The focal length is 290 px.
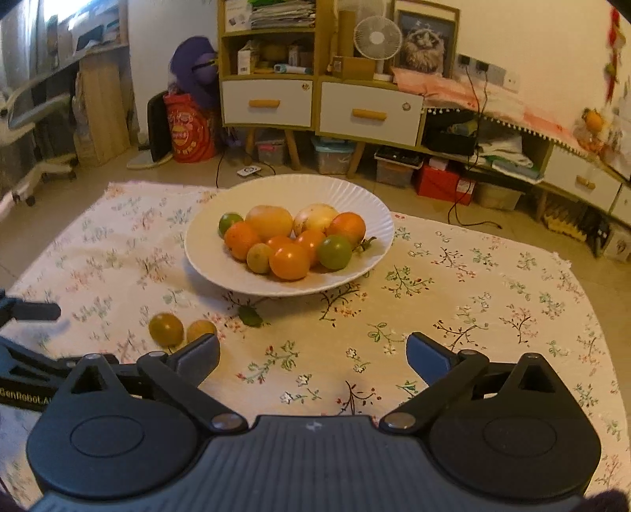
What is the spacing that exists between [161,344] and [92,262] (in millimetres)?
174

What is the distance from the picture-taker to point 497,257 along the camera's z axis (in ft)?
1.065

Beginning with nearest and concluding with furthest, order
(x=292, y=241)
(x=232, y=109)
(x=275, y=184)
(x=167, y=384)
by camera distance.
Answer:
(x=167, y=384) → (x=292, y=241) → (x=275, y=184) → (x=232, y=109)

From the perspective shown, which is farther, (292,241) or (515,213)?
(515,213)

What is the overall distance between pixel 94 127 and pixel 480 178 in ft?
6.398

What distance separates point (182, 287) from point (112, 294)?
0.275 ft

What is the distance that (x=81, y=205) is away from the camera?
1010 millimetres

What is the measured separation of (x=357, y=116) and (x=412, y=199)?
0.372 meters

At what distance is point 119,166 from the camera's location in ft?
4.209

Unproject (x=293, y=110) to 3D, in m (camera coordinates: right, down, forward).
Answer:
(-0.073, -0.577, 0.968)

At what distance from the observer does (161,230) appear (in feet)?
1.101

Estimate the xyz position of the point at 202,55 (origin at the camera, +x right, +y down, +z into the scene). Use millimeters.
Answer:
(-458, -883, 920)

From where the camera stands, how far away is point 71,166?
1.309 metres

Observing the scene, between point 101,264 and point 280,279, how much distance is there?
22.9 cm

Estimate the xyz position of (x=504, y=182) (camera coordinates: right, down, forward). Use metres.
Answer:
(0.748, -0.336, 0.935)

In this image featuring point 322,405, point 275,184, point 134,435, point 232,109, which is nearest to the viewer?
point 134,435

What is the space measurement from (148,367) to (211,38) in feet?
4.838

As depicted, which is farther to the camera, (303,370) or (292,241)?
(292,241)

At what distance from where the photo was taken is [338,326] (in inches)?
9.66

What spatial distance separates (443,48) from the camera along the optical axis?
0.851 m

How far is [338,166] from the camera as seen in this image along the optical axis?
113.2cm

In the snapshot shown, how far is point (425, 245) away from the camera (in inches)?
13.09

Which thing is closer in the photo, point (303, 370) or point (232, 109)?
point (303, 370)
